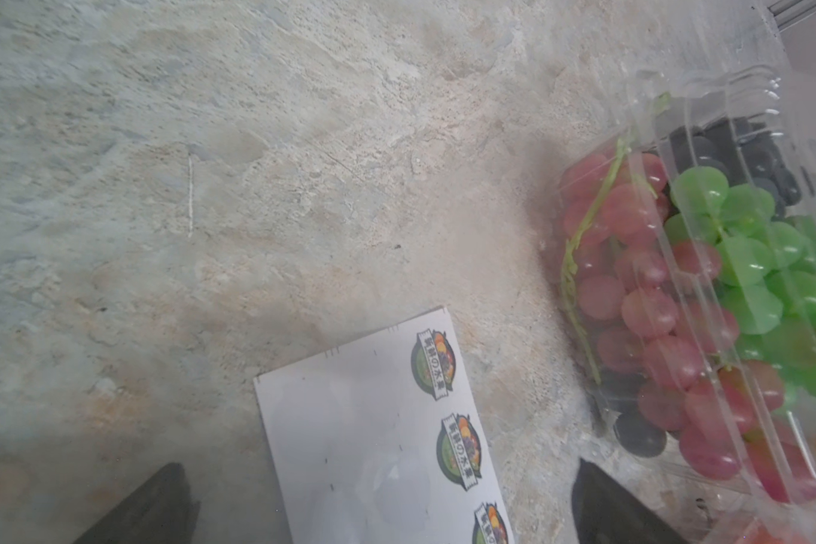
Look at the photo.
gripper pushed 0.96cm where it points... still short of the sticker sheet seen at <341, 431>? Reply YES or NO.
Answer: YES
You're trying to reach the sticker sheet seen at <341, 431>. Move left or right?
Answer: Left
